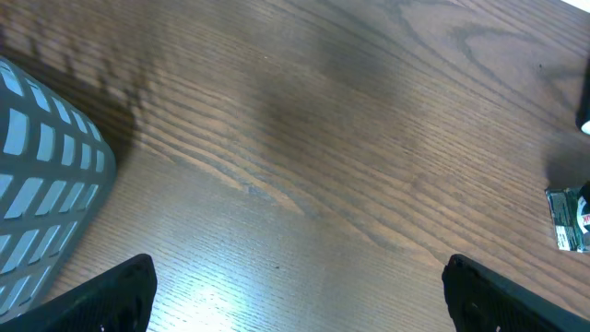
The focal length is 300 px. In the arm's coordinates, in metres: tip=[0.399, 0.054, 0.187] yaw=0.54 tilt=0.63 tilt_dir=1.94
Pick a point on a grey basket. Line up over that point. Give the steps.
Grey basket: at (58, 169)
Spot straight below the gripper: (271, 234)
Offset right in the image: about -0.137 m
Offset up in the image: about 0.045 m
Image right, in the arm's axes = (cos(yaw), sin(yaw)) = (cos(0.54), sin(0.54)) = (0.858, 0.514)
Image up, in the arm's axes = (-sin(yaw), cos(yaw)) = (-0.514, 0.858)
Move = offset right * image right + offset up * image up = -0.137 * (0.858, 0.514) + 0.045 * (-0.514, 0.858) = (-0.141, -0.032) m
Target = tip + move = (0.399, 0.054) + (-0.141, -0.032) = (0.258, 0.022) m
Distance to move = sqrt((-0.141)^2 + (-0.032)^2) = 0.145 m
Lined up before moving (within 0.02 m)? 0.145 >= 0.02, so no
